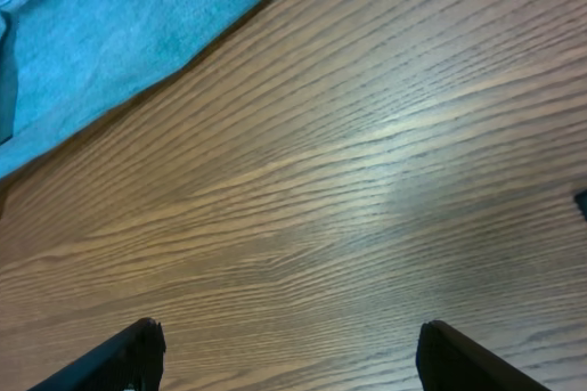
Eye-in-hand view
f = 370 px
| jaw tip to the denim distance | 41.6 cm. |
